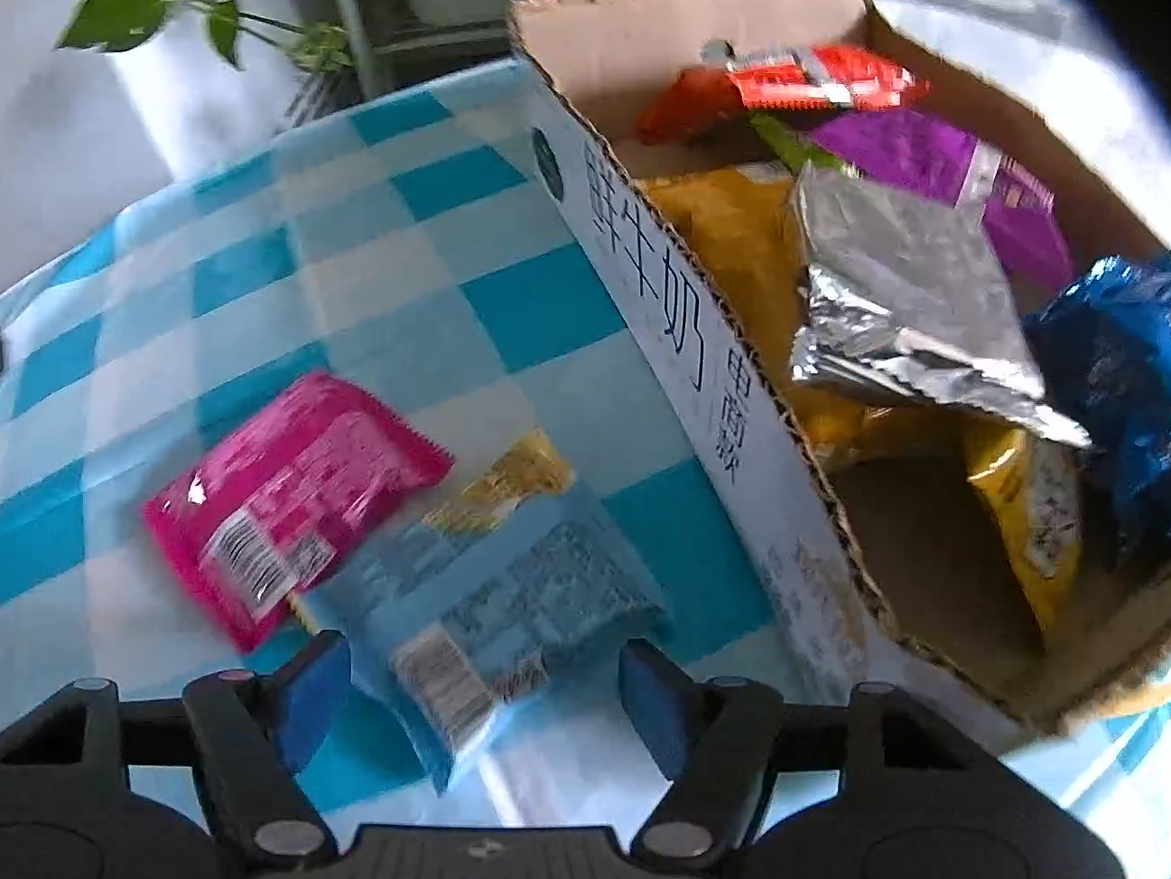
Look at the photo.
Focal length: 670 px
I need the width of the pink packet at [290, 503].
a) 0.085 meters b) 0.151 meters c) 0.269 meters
a
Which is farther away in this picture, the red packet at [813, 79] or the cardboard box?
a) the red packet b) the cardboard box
a
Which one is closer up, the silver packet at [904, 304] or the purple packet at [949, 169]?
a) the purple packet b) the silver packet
b
